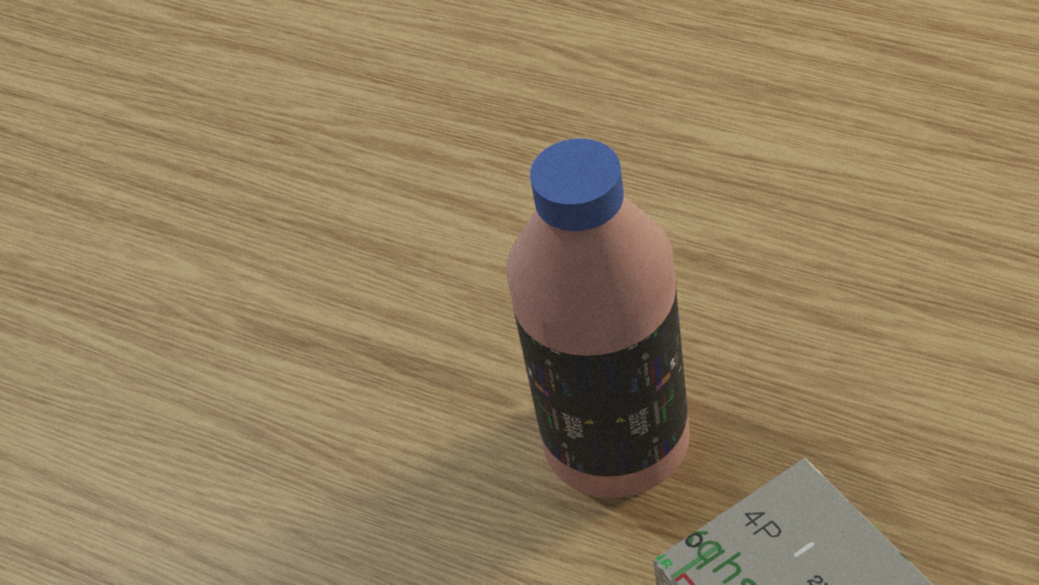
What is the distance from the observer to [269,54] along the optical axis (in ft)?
2.71

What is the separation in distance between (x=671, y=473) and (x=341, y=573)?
133 mm

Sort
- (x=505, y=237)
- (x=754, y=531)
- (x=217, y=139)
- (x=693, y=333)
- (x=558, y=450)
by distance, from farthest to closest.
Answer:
(x=217, y=139)
(x=505, y=237)
(x=693, y=333)
(x=558, y=450)
(x=754, y=531)

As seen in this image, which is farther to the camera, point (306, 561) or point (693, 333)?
point (693, 333)

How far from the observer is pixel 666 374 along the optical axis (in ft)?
1.92

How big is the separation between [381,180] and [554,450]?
0.19m

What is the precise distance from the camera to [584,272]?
0.54m

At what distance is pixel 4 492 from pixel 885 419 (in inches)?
14.12

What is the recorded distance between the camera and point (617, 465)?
610mm

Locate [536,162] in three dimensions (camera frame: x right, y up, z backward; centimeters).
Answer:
(0.6, 4.3, -53.6)

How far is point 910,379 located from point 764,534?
0.514ft

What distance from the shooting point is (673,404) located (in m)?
0.60

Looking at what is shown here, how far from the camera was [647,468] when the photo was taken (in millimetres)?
616

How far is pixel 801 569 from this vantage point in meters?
0.51

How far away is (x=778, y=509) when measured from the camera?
0.52m

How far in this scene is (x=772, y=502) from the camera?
20.53 inches

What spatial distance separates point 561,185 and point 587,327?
0.05 meters

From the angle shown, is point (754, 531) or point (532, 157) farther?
point (532, 157)

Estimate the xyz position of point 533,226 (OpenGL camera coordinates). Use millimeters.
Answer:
(5, 23, -549)

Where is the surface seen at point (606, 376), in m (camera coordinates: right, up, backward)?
(0.031, -0.029, -0.567)

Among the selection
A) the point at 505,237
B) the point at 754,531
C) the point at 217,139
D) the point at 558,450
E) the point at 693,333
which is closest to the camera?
the point at 754,531

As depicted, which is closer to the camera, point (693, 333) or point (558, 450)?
point (558, 450)

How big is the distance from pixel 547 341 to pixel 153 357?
0.22 metres
